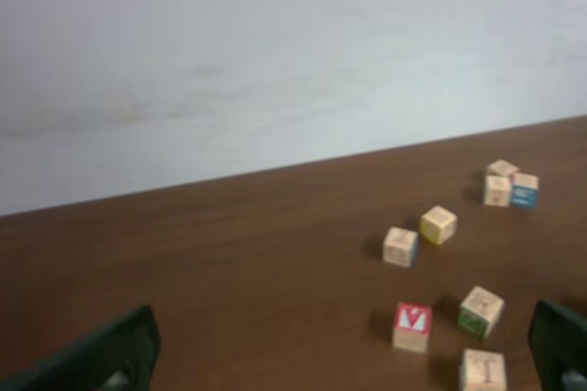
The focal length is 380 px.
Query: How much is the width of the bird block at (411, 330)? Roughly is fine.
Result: 3 cm
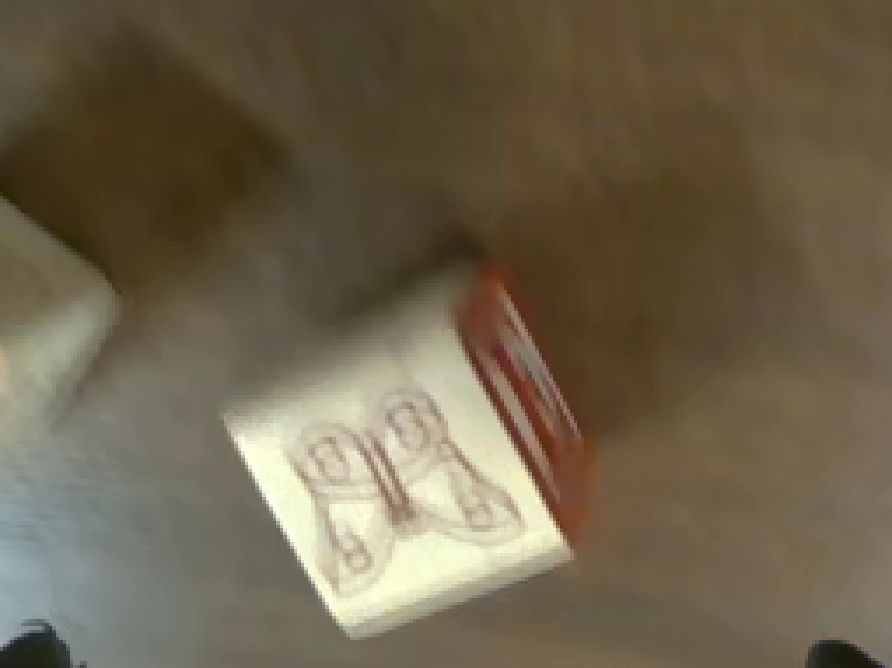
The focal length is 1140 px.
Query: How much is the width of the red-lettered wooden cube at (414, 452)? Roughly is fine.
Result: 4 cm
